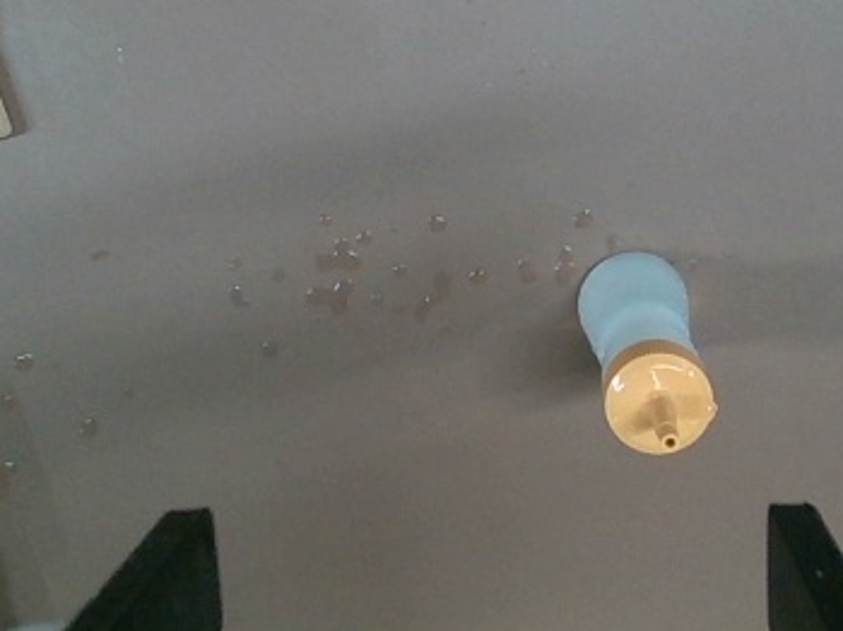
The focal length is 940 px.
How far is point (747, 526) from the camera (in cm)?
63.8
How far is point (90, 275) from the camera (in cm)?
60.4
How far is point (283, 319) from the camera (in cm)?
60.9
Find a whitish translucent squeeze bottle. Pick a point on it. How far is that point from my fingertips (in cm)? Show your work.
Where the fingertips would meet: pixel (495, 519), depth ≈ 16.4 cm
Whitish translucent squeeze bottle: pixel (634, 307), depth ≈ 51.6 cm
Ahead = object depth − fingertip depth = 51.6 − 16.4 = 35.2 cm
Right of the fingertips ≈ 5.4 cm
Down from the fingertips ≈ 1.1 cm
Distance = √(ahead² + right² + down²) = √(35.2² + 5.4² + 1.1²) = 35.6 cm
